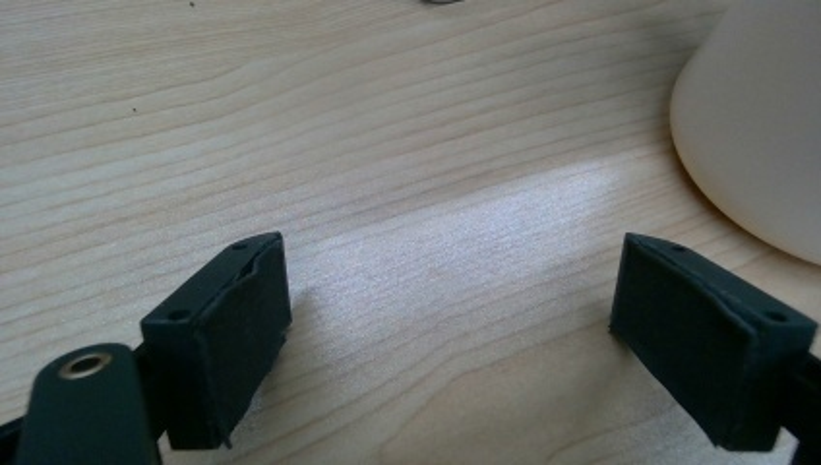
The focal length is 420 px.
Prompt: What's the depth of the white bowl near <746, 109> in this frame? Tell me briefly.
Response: Looks like 0.099 m.

